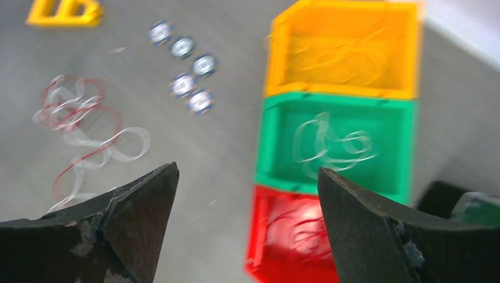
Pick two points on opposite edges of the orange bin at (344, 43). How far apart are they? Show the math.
Actual size ≈ 18.4 cm
Edges: (270, 47), (418, 50)
Apparent size = sqrt((418 - 270)^2 + (50 - 47)^2) = 148 px
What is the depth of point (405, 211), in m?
0.082
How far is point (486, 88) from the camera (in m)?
0.351
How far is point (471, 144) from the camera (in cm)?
34.7
